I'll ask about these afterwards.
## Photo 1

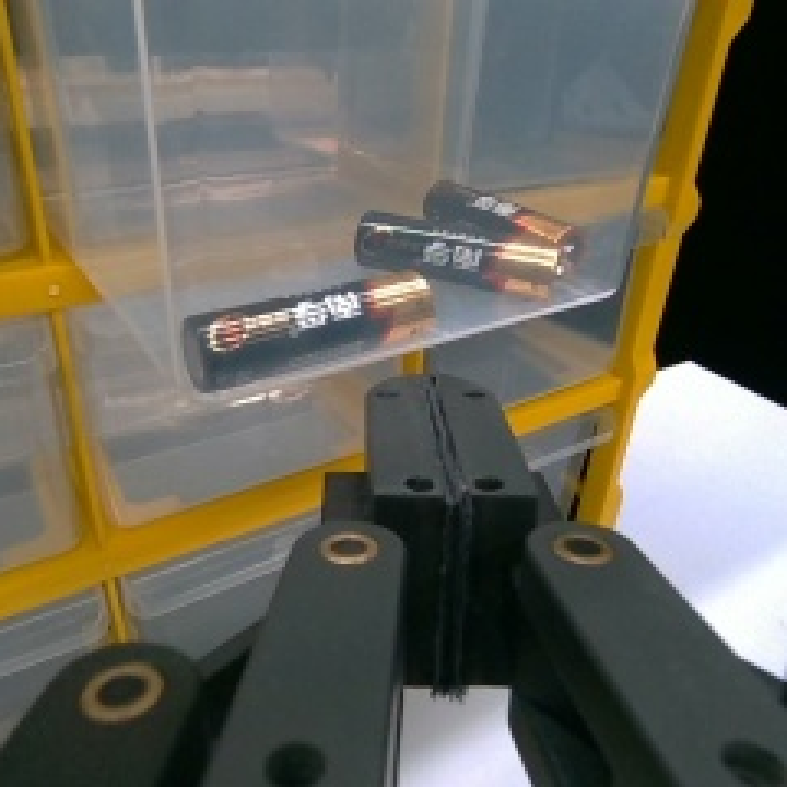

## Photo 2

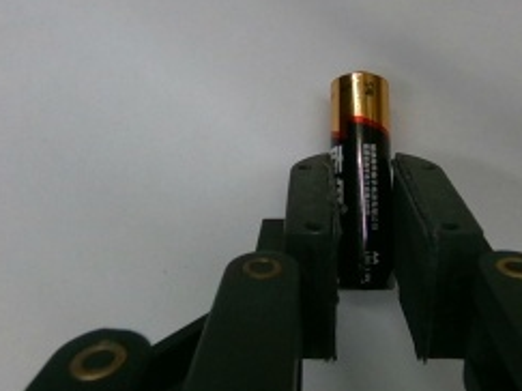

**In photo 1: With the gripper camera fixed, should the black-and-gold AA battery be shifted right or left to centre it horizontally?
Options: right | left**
right

